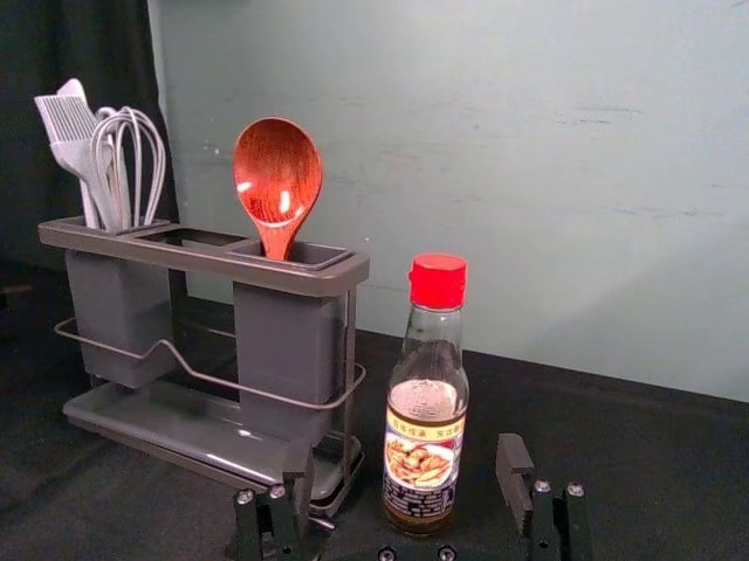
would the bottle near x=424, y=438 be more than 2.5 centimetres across yes
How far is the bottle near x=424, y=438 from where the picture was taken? 25.0 centimetres
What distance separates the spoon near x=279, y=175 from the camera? 29.9 centimetres
